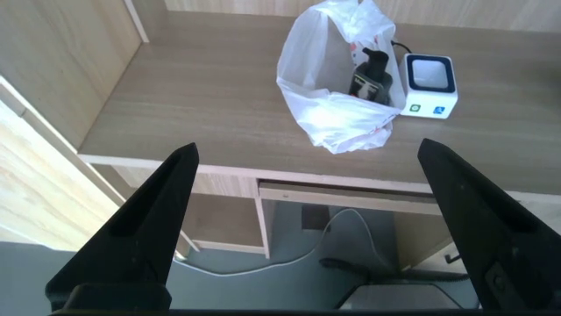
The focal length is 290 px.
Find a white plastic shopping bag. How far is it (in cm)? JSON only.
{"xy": [329, 114], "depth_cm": 44.1}
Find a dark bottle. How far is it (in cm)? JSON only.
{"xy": [372, 75], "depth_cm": 46.9}
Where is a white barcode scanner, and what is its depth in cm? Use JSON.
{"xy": [427, 75], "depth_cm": 53.6}
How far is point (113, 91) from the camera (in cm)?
58.4
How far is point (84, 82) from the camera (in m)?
0.509
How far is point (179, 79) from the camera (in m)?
0.608
